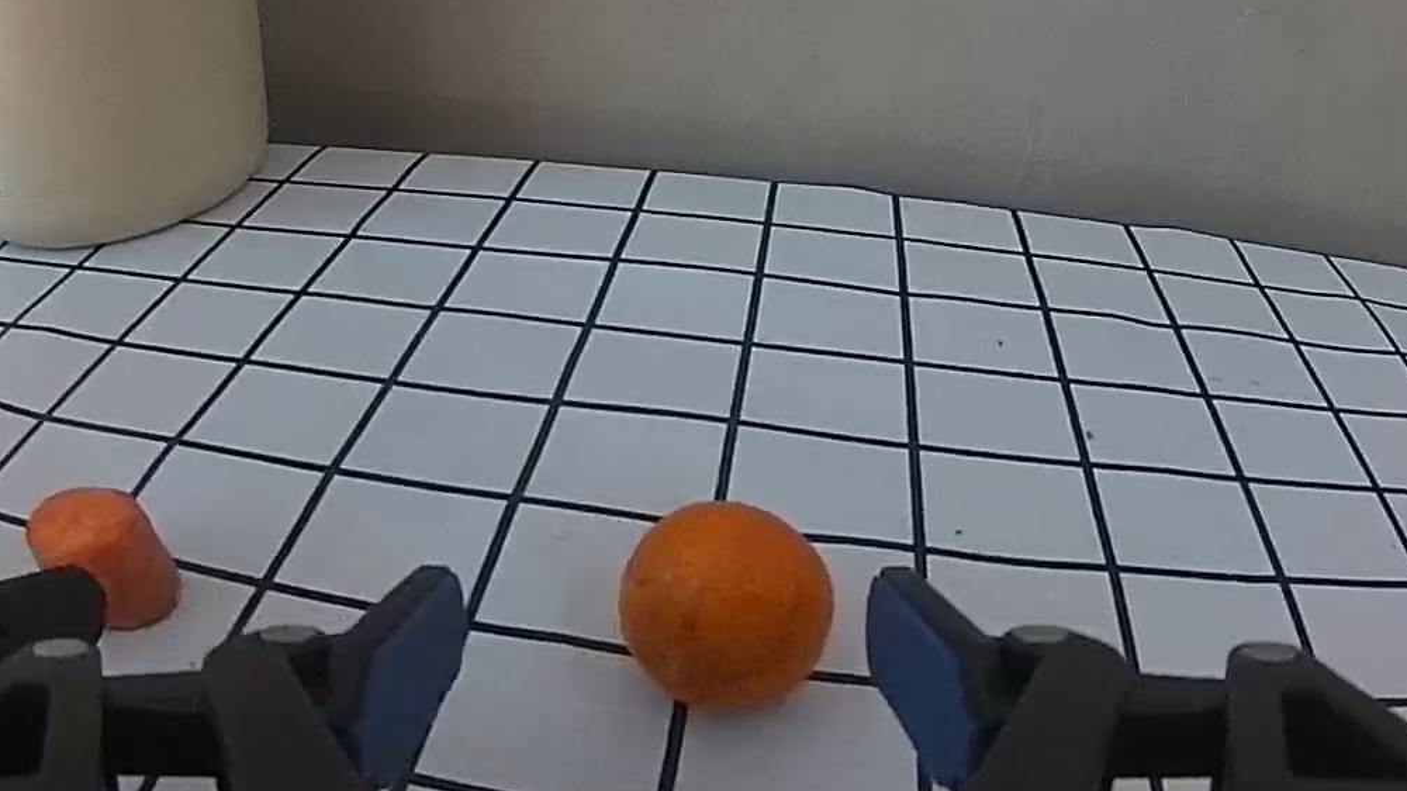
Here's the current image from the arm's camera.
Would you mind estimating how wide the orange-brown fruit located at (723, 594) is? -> 0.037 metres
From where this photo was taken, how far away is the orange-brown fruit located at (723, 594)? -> 0.171 metres
